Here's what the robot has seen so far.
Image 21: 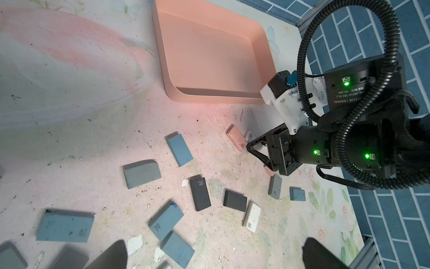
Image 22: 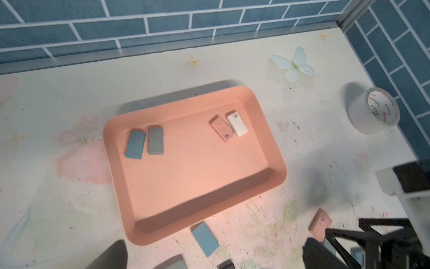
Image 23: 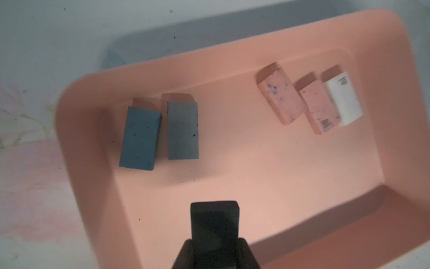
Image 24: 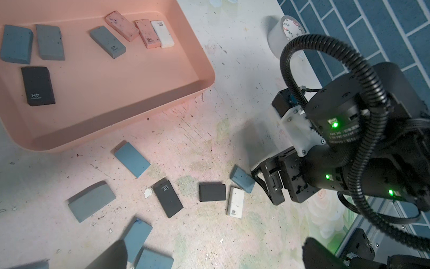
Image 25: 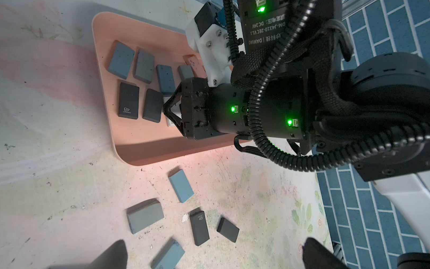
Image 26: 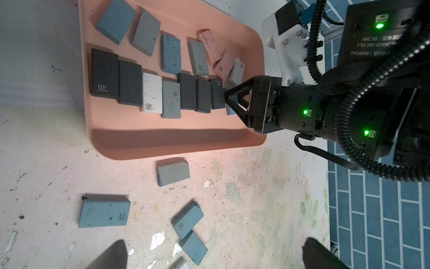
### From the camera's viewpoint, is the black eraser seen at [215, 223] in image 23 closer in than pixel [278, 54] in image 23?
yes

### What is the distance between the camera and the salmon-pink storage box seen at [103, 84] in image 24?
Roughly 26.6 cm from the viewpoint.

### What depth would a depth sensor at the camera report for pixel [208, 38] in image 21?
Roughly 39.0 cm.

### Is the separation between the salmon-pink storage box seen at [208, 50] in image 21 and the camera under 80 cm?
yes

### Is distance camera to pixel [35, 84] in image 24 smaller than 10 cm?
no

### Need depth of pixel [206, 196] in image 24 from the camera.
Around 28.5 cm.

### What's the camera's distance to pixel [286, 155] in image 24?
I'd say 24.8 cm.

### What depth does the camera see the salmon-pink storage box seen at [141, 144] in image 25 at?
Approximately 26.3 cm.

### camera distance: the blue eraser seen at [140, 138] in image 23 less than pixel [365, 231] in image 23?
yes

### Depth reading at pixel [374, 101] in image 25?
I'd estimate 11.1 cm.

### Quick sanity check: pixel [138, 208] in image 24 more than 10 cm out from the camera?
yes

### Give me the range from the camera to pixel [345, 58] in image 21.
Estimated at 60.5 cm.

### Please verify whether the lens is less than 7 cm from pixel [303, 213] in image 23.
no

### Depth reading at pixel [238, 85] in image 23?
About 16.1 cm.

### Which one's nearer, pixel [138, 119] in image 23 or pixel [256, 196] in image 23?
Pixel [138, 119] in image 23, by the look of it.

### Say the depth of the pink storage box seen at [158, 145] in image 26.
I'd say 23.5 cm.

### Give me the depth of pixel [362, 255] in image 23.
Close to 15.7 cm.

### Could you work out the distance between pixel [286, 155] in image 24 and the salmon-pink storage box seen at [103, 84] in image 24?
Straight line: 28.1 cm.

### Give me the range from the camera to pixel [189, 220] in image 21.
It's 27.2 cm away.

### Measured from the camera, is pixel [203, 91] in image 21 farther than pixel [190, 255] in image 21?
yes

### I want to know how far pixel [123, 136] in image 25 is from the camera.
24.9 cm from the camera.

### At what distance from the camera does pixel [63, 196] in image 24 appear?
Pixel [63, 196] in image 24 sits about 21.4 cm away.

